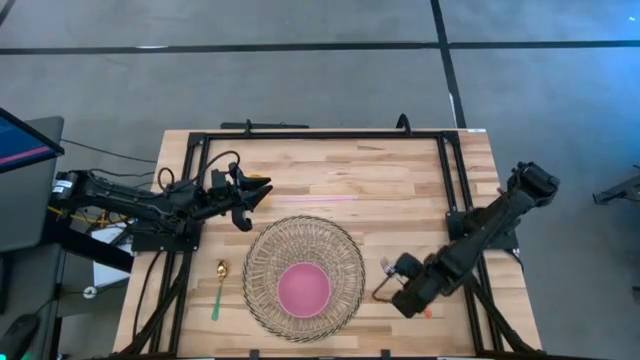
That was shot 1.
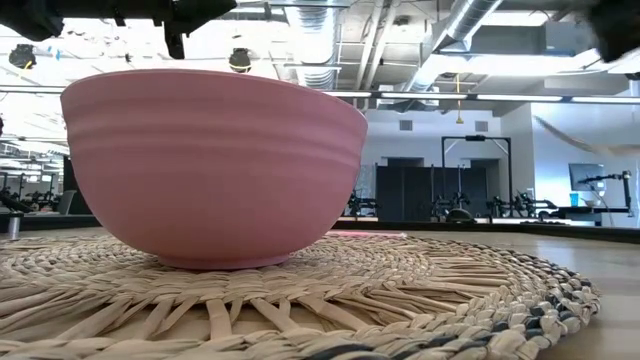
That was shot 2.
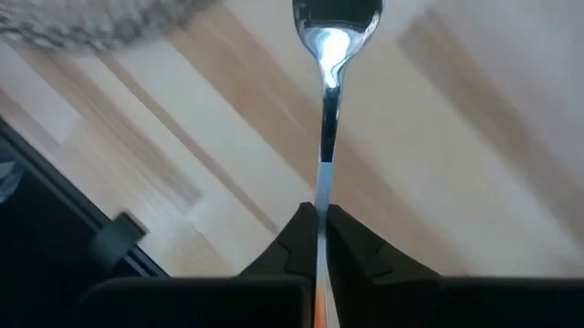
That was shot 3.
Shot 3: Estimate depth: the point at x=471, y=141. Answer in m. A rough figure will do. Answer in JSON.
{"estimate_m": 0.15}

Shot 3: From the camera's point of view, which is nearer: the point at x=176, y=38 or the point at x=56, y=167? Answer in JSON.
{"estimate": "point at x=176, y=38"}

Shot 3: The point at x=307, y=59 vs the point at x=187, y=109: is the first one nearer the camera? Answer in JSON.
{"estimate": true}

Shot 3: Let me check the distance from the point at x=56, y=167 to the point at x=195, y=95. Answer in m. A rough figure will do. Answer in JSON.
{"estimate_m": 0.14}

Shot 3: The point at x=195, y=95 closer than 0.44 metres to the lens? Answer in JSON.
{"estimate": true}

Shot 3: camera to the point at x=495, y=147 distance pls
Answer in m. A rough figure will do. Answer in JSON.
{"estimate_m": 0.15}

